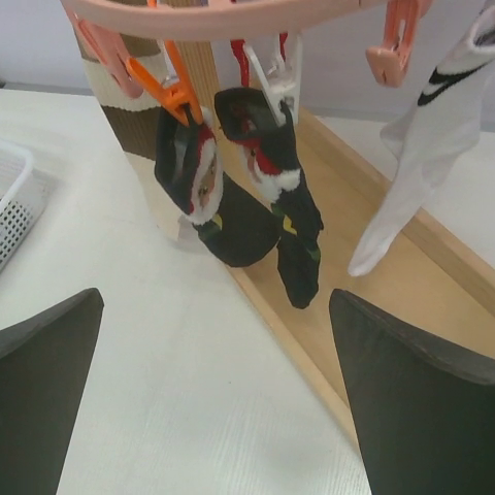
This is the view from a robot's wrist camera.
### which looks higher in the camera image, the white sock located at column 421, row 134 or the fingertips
the white sock located at column 421, row 134

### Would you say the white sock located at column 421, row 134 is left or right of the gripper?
right

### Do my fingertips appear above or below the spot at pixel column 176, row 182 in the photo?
below

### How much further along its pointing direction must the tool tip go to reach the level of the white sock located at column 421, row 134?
roughly 0.168 meters

